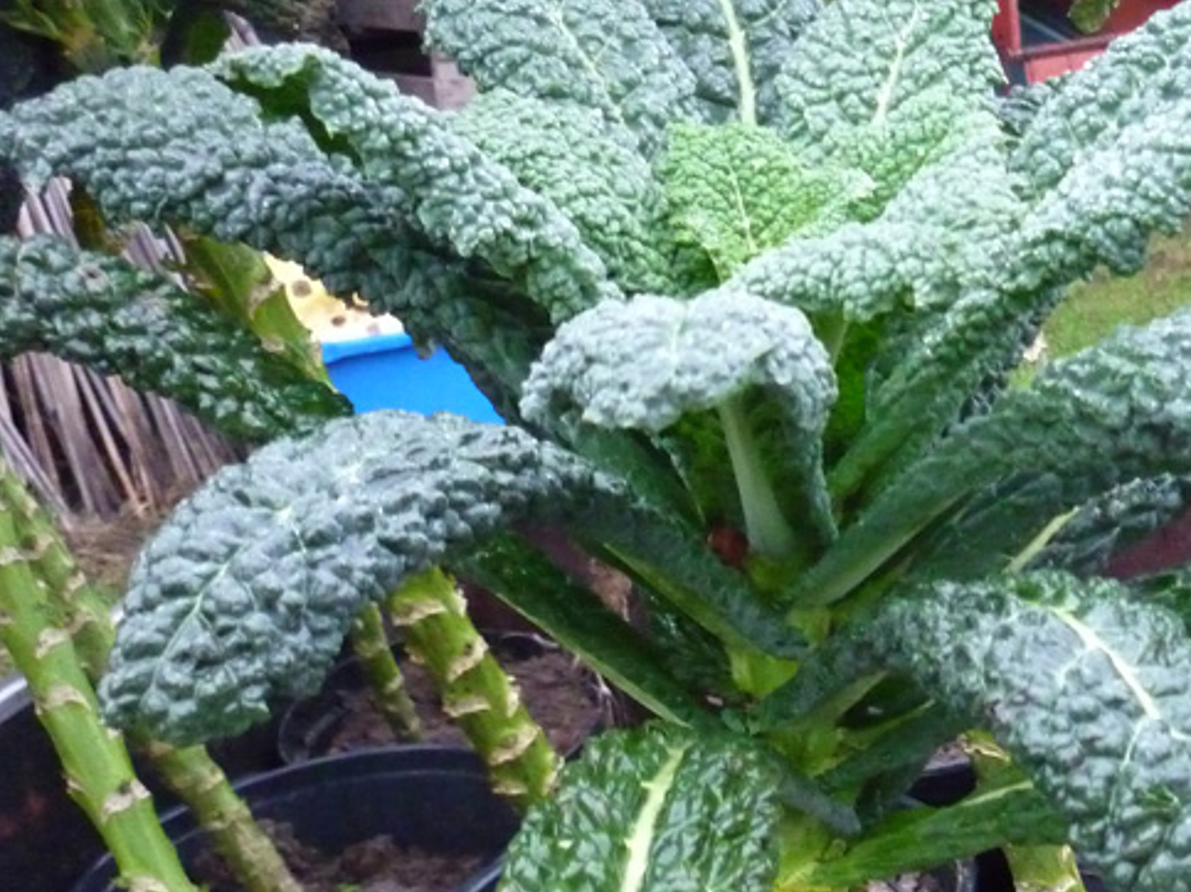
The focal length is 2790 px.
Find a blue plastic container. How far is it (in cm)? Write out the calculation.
Position in the image: (403, 378)
Endpoints: (321, 351), (501, 417)
Apparent span = √((501 - 321)² + (417 - 351)²) = 192 px
True span ≈ 13.8 cm
Distance from the camera = focal length × true span / apparent span = 2790 × 13.8 / 192 = 200.5 cm
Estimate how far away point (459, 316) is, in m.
1.088
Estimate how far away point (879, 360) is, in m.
1.068
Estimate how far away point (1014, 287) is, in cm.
102.4
